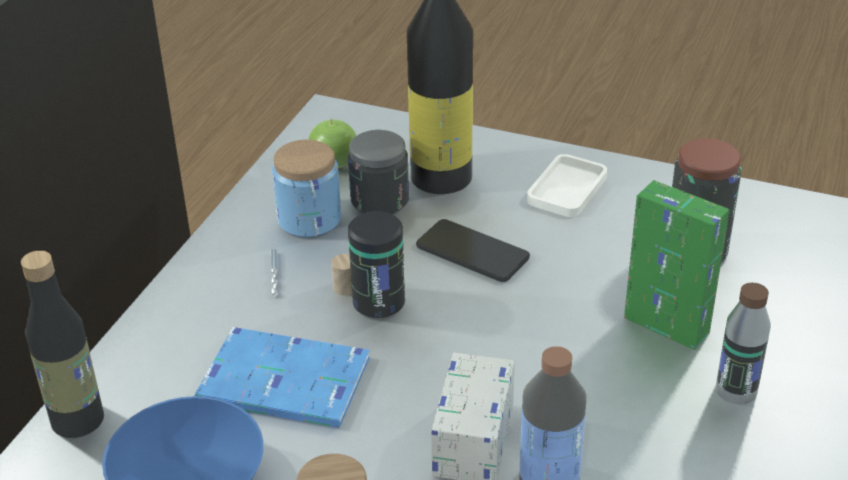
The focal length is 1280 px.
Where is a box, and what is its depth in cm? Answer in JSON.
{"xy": [675, 263], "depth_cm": 147.1}
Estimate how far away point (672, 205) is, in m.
1.44
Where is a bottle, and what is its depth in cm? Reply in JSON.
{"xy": [552, 420], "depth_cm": 126.6}
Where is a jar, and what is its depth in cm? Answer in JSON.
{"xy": [378, 172], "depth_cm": 169.6}
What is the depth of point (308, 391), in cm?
146.1
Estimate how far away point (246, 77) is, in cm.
331.0
